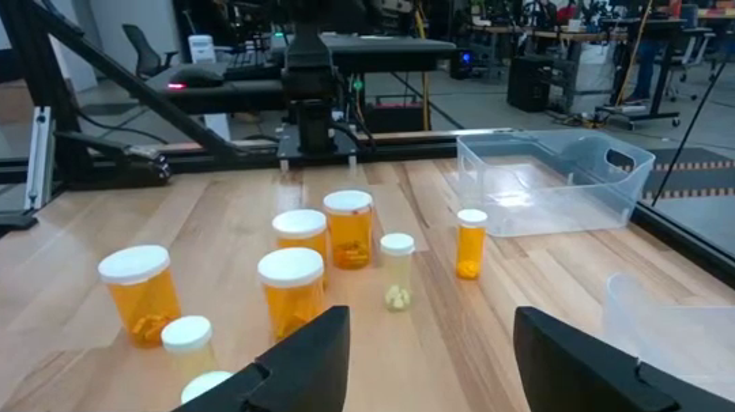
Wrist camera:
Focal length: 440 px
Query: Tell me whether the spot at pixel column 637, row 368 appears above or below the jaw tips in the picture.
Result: below
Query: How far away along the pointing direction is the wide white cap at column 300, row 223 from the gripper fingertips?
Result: 25.8 centimetres
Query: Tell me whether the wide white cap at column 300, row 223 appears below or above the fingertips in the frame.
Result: above
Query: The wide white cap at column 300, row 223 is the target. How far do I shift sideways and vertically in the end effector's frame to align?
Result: 9.3 centimetres to the left / 5.6 centimetres down
